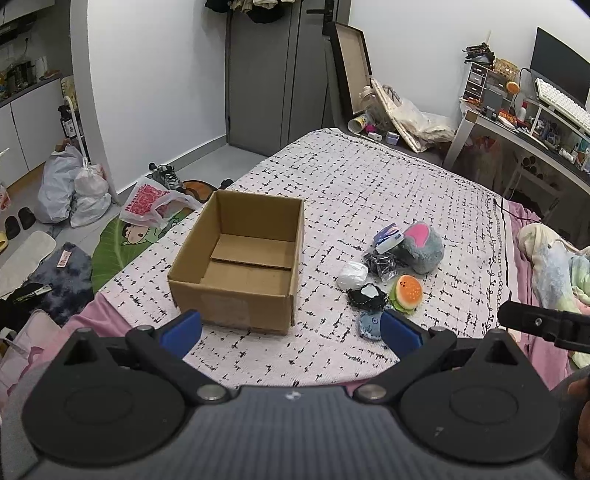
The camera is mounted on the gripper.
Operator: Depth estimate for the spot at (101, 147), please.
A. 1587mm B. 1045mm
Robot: B
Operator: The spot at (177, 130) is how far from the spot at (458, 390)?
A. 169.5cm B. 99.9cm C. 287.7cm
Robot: A
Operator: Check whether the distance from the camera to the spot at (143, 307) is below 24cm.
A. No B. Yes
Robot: A
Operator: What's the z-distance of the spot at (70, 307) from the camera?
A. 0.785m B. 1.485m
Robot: A
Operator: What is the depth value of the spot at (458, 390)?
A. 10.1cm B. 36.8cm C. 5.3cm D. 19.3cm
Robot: C
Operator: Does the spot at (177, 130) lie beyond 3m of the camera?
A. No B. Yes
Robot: A
